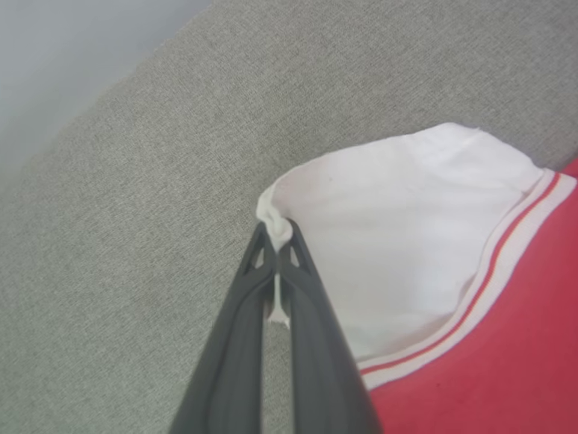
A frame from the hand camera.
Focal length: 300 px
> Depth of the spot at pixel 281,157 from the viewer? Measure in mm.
177mm
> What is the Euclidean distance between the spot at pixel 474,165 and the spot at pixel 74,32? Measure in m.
0.404m
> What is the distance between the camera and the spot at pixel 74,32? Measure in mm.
303mm
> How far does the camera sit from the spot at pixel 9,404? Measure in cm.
18.7cm
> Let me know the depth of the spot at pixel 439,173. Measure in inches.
6.2in
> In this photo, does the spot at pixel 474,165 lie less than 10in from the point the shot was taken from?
Yes
